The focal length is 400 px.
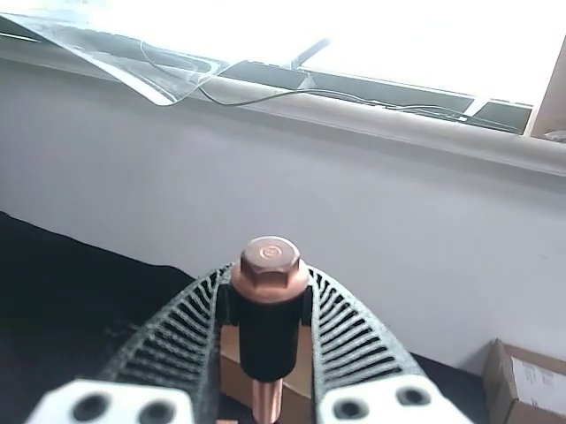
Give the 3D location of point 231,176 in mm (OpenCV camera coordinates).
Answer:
(-65, -38, 524)

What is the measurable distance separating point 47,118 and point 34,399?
0.414 meters

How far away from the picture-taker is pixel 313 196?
0.493m

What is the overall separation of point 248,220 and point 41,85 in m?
0.375

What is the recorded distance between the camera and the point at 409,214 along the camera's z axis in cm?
45.8

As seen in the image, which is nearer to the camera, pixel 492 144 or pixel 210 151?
pixel 492 144

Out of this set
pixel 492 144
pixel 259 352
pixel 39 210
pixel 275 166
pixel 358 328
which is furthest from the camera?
pixel 39 210

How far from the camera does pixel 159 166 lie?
0.555 meters

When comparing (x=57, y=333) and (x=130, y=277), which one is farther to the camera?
(x=130, y=277)

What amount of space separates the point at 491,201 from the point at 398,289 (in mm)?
143

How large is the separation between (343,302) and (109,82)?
0.549m

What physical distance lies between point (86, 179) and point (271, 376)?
1.817 feet

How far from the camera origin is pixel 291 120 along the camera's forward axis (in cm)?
48.1

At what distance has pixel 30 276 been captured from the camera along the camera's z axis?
54.9 cm

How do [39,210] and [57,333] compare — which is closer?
[57,333]

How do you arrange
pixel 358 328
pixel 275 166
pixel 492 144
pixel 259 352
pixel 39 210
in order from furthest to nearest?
pixel 39 210 > pixel 275 166 > pixel 492 144 > pixel 259 352 > pixel 358 328

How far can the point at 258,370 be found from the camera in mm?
132

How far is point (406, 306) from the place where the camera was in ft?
1.571

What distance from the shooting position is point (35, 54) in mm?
541

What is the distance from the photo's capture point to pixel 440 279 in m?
0.460

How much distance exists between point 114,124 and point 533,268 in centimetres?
55.0

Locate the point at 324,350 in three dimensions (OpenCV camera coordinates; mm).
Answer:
(10, 34, 93)

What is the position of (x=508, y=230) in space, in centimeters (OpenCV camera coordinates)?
(24.0, 2.6, 42.5)
